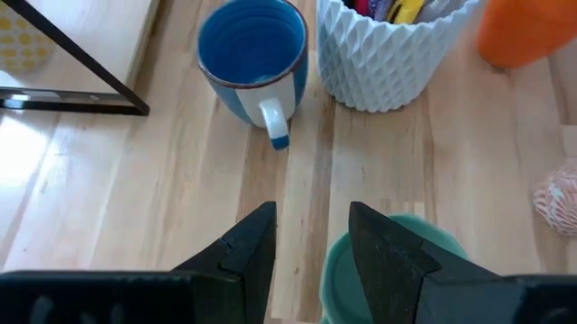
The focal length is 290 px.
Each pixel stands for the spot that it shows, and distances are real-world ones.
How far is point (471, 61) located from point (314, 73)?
171mm

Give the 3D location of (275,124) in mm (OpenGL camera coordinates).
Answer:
(-11, 30, -221)

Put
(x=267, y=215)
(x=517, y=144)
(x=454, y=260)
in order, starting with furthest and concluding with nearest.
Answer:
(x=517, y=144) → (x=267, y=215) → (x=454, y=260)

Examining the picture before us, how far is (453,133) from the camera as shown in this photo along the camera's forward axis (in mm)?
290

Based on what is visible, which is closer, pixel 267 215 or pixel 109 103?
pixel 267 215

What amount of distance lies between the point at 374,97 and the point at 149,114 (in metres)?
0.241

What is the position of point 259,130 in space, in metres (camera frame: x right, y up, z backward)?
(-0.033, 0.035, -0.308)

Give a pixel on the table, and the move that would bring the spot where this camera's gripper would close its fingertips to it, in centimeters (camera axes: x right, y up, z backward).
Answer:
(135, 198), offset (-16.7, -1.5, -18.5)

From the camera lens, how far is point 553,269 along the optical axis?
0.247 meters

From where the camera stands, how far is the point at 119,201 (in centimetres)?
29.4

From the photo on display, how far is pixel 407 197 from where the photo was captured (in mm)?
275

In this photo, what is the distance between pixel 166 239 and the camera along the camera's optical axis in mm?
279

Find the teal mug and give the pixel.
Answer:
(348,286)

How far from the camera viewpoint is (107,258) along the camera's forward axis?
27.7 cm

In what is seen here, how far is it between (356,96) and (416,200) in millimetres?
113

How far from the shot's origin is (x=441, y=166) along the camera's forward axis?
281mm

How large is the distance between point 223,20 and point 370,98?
146 millimetres

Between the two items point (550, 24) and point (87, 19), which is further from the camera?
point (87, 19)

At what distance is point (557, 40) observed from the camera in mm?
251
